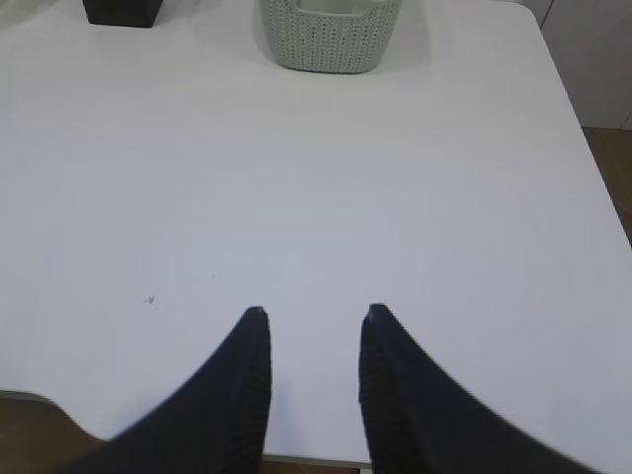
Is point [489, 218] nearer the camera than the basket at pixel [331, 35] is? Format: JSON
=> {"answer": true}
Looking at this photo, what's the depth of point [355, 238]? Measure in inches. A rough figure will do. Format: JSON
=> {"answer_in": 16}
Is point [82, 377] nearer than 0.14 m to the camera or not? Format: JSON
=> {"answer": false}
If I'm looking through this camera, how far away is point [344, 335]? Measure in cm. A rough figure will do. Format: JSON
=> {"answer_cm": 35}
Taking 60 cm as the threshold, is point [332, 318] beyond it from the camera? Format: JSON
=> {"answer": false}
